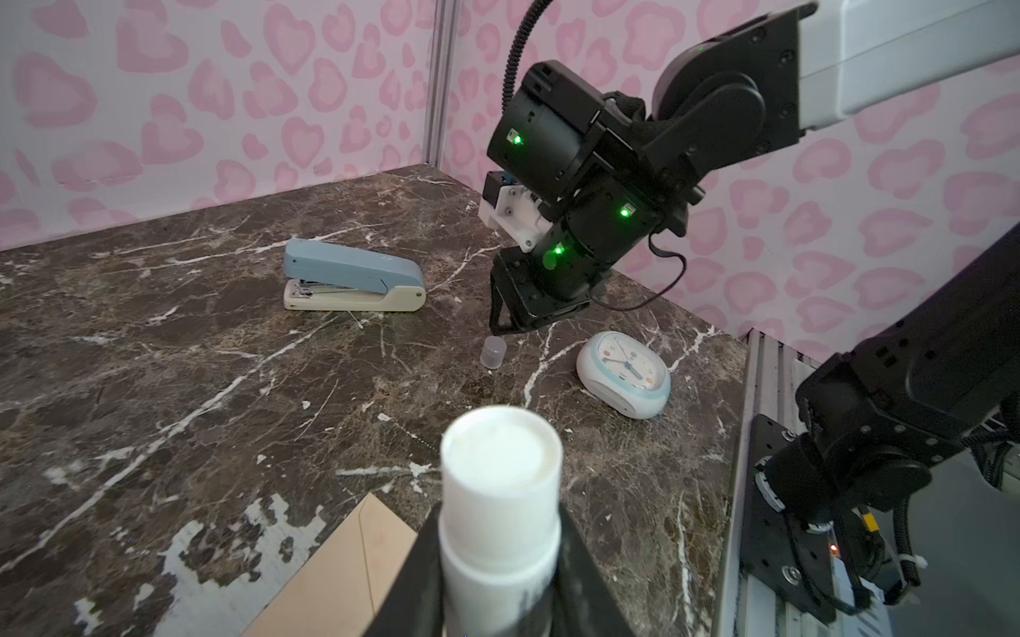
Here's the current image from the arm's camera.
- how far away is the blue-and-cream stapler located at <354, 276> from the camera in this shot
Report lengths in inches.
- Approximately 15.2 in.
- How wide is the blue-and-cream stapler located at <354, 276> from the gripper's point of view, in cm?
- 6.7 cm wide.
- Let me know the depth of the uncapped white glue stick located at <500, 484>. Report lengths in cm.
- 6.0 cm from the camera.
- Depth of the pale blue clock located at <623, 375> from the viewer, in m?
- I'd estimate 0.391 m.
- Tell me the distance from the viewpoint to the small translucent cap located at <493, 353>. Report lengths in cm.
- Depth: 39.1 cm.
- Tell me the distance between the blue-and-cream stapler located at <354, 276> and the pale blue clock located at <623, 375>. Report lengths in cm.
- Just about 31.0 cm.
